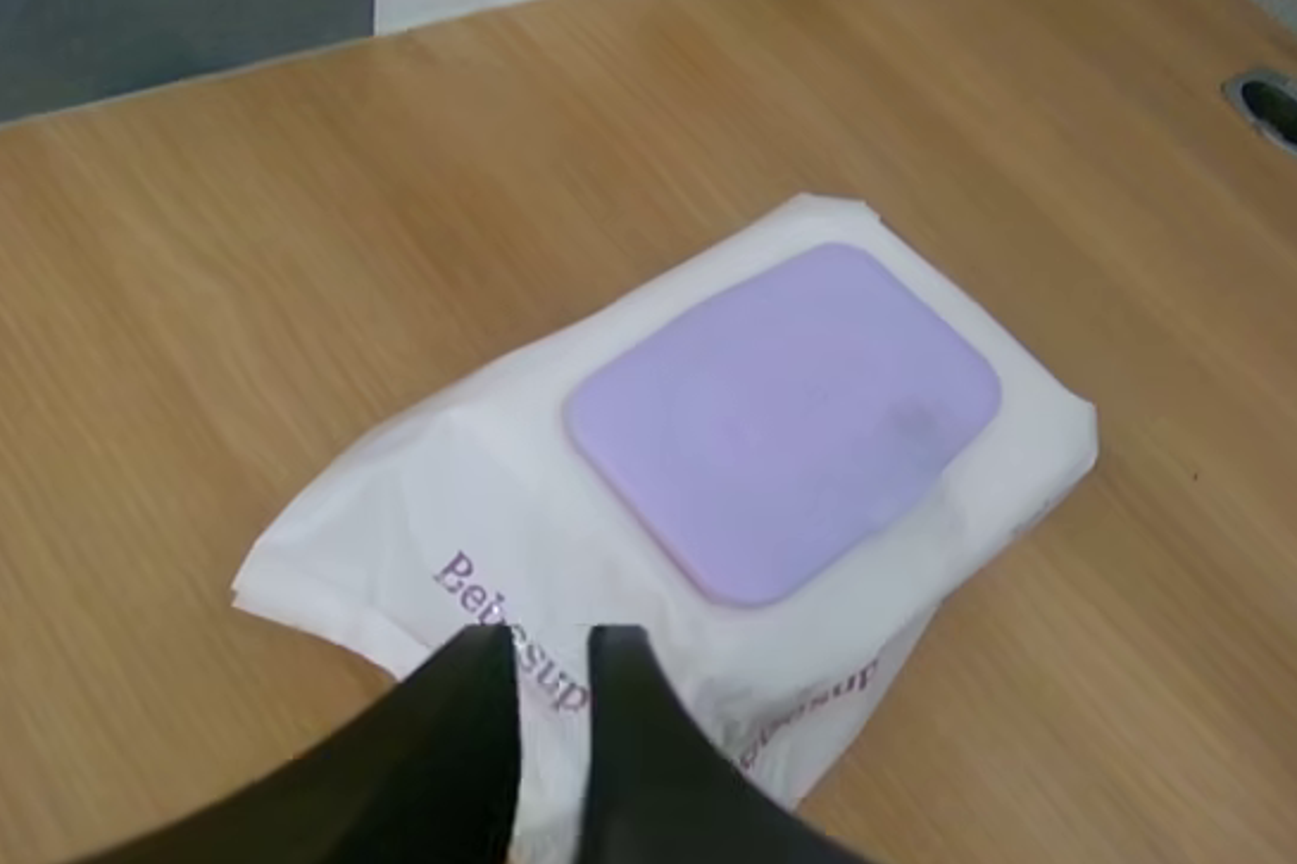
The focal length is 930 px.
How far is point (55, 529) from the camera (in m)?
0.24
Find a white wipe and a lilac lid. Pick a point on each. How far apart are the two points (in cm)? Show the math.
White wipe: at (462, 512), depth ≈ 20.9 cm
Lilac lid: at (791, 415), depth ≈ 22.6 cm
Gap across the image ≈ 7.9 cm
Depth gap = 22.6 − 20.9 = 1.7 cm
Total distance = √(gap across the image² + depth gap²) = √(7.9² + 1.7²) = 8.1 cm
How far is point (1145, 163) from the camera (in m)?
0.47
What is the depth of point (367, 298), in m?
0.30
